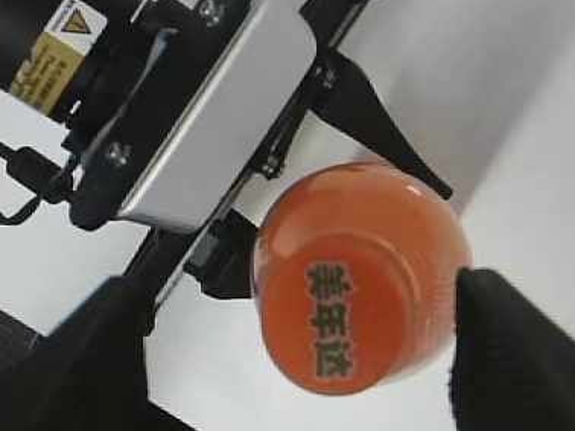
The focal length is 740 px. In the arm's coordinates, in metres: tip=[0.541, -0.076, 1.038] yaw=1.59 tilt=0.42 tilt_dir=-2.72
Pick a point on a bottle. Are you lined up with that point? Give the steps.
Bottle: at (359, 252)
Going straight down, the gripper lands at: (315, 306)
Offset right in the picture ~ 0.007 m
Offset up in the picture ~ 0.009 m
Picture right, in the arm's axes = (cos(yaw), sin(yaw)) = (cos(1.59), sin(1.59)) = (-0.019, 1.000)
Picture up, in the arm's axes = (-sin(yaw), cos(yaw)) = (-1.000, -0.019)
Move = offset right * picture right + offset up * picture up = 0.007 * (-0.019, 1.000) + 0.009 * (-1.000, -0.019) = (-0.009, 0.007) m
New position = tip + move = (0.541, -0.076) + (-0.009, 0.007) = (0.532, -0.069) m
Length of the move = sqrt((-0.009)**2 + 0.007**2) = 0.011 m
Lined up (within 0.02 m)? 0.011 < 0.02, so yes
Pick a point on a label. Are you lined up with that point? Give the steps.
Label: at (76, 26)
Going straight down, the gripper lands at: (315, 306)
Offset right in the picture ~ -0.090 m
Offset up in the picture ~ 0.068 m
Picture right, in the arm's axes = (cos(yaw), sin(yaw)) = (cos(1.59), sin(1.59)) = (-0.019, 1.000)
Picture up, in the arm's axes = (-sin(yaw), cos(yaw)) = (-1.000, -0.019)
Move = offset right * picture right + offset up * picture up = -0.090 * (-0.019, 1.000) + 0.068 * (-1.000, -0.019) = (-0.066, -0.091) m
New position = tip + move = (0.541, -0.076) + (-0.066, -0.091) = (0.475, -0.167) m
Length of the move = sqrt((-0.066)**2 + (-0.091)**2) = 0.112 m
Lined up (within 0.02 m)? 0.112 >= 0.02, so no
